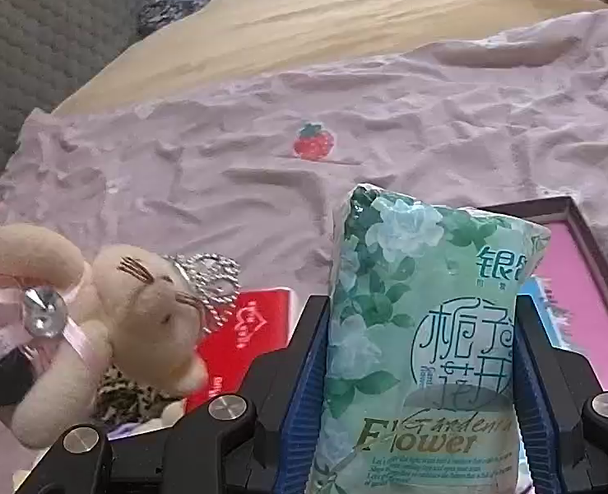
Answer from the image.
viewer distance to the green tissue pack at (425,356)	3.9in
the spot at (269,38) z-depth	40.8in
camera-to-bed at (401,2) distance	41.2in
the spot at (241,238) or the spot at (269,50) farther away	the spot at (269,50)
